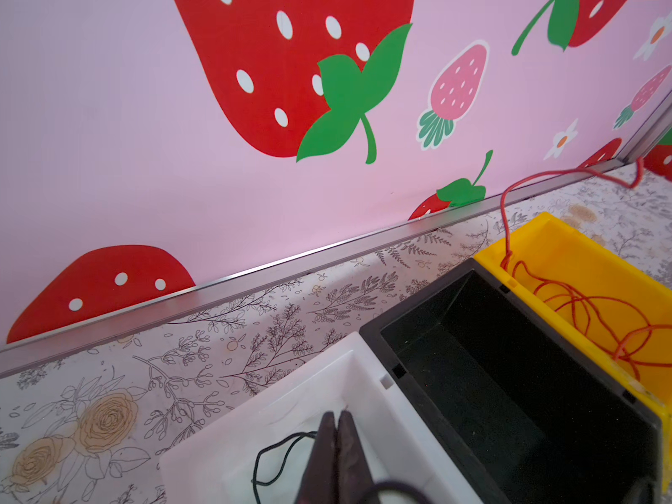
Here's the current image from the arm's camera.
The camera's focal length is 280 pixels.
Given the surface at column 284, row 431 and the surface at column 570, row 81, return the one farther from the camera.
the surface at column 570, row 81
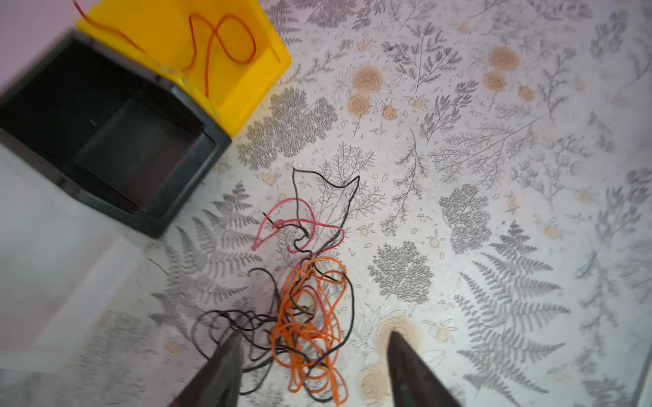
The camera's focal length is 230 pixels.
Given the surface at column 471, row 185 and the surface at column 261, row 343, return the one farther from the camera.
the surface at column 471, row 185
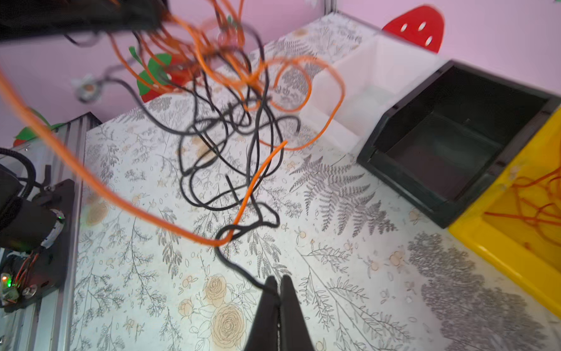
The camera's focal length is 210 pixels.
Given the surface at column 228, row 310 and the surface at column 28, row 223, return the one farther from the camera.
the surface at column 28, row 223
